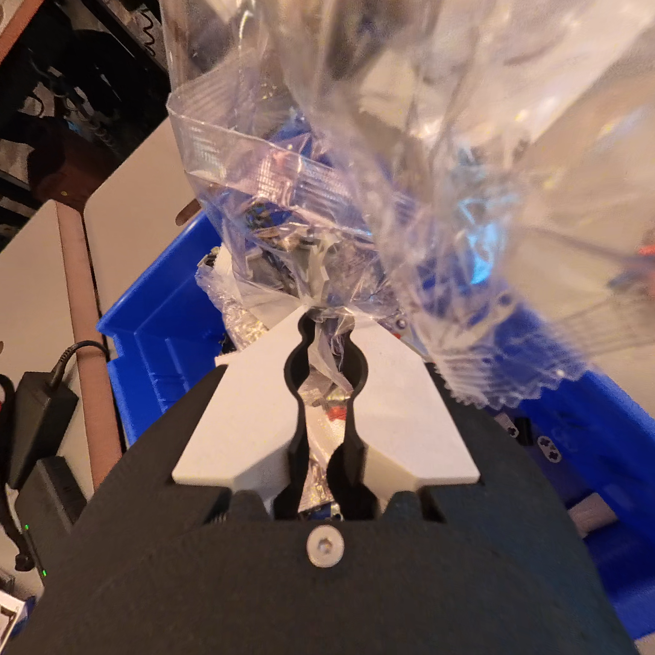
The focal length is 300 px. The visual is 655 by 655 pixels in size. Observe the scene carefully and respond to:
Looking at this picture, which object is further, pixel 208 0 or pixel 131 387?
pixel 131 387

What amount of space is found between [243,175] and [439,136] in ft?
0.21

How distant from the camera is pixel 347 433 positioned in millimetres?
72

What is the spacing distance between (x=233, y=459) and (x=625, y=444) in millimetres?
138

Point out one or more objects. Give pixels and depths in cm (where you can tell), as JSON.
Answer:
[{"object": "blue plastic bin", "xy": [150, 327], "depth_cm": 24.3}, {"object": "crumpled clear plastic bag", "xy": [357, 163]}]

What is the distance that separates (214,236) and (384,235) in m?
0.15

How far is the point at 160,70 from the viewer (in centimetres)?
151.6

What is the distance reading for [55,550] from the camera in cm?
26.1

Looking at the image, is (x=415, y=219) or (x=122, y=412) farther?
(x=122, y=412)

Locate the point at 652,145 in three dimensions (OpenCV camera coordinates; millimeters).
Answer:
(108, -60, 102)

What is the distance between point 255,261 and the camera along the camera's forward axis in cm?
13.5

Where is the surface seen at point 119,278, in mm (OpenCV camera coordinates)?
(-272, -62, 398)

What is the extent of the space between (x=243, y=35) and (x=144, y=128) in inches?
83.30

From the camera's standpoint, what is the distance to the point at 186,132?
0.332ft

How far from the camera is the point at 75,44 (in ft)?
4.60

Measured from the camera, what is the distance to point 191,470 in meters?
0.06

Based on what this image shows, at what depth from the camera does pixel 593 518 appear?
0.530 ft

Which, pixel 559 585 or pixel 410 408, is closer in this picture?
pixel 559 585
